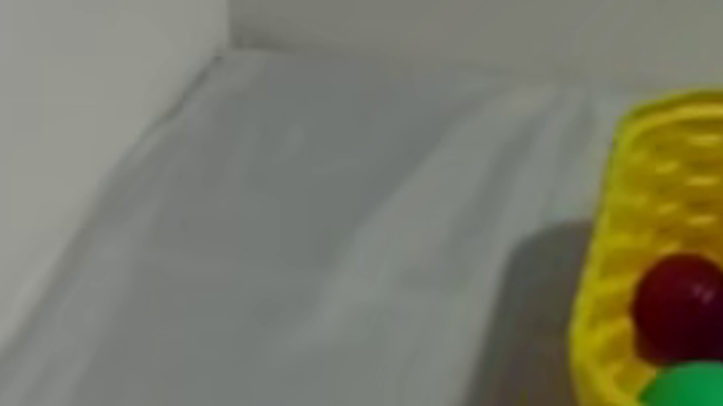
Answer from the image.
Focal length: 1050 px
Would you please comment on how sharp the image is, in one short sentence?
The image is rather blurry, with soft edges and little fine detail.
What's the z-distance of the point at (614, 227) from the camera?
45.8 centimetres.
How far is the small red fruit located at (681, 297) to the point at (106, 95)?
36.4 centimetres.
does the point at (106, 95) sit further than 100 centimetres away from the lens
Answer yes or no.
No.
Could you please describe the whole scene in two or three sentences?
A pale grey, slightly creased surface fills most of the view, bordered by plain light walls that meet in a corner. At the right edge, partly out of frame, is a yellow basket with a textured interior holding a dark red round object and a green rounded object. The basket casts a dark shadow on the surface to its left.
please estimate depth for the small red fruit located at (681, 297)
47.9 centimetres.
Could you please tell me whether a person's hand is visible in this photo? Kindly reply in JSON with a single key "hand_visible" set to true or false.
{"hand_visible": false}
